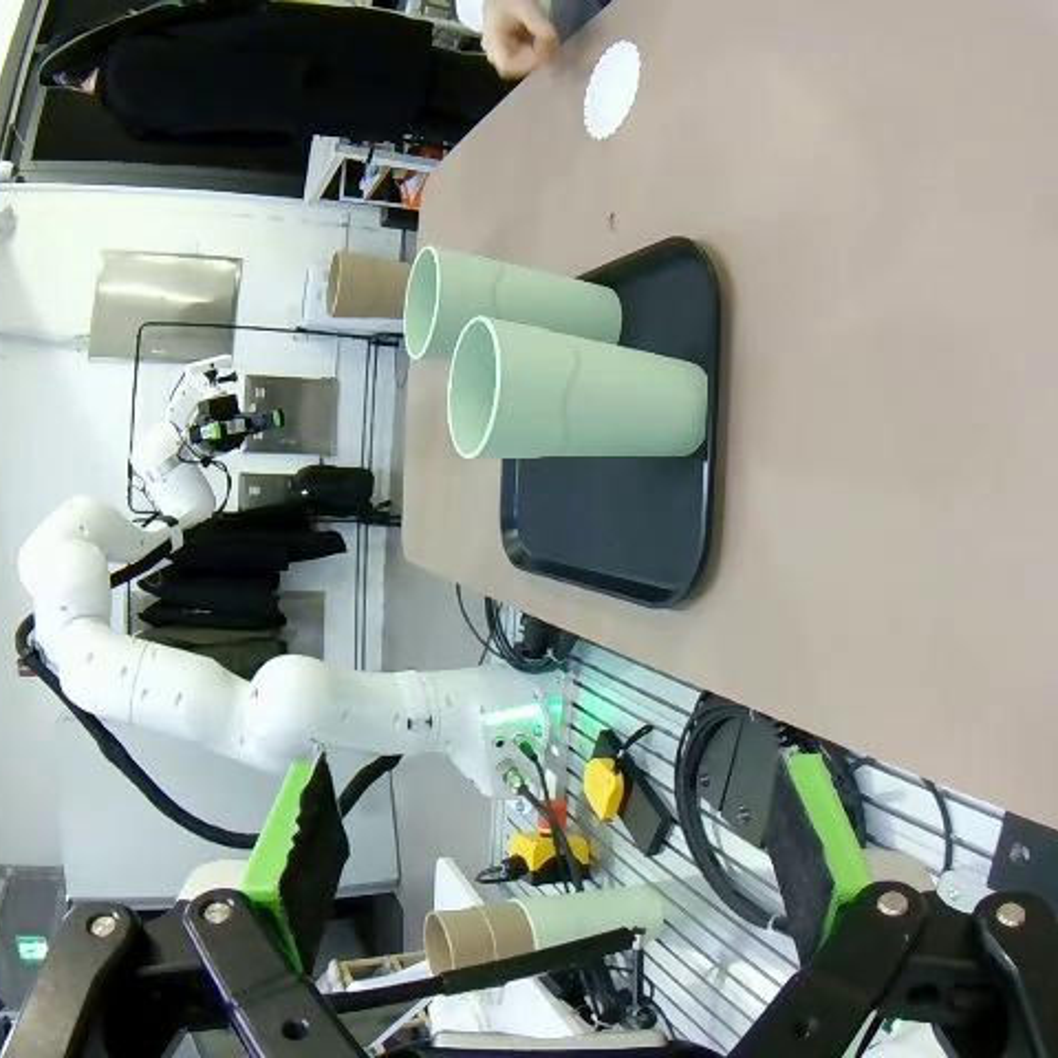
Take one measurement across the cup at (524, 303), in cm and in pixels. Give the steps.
Actual size ≈ 17.1 cm
Endpoints: (404, 303), (618, 303)
Apparent size = 618 − 404 = 214 px
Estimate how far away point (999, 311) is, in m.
0.316
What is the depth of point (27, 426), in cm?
356.3
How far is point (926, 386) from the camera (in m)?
0.359
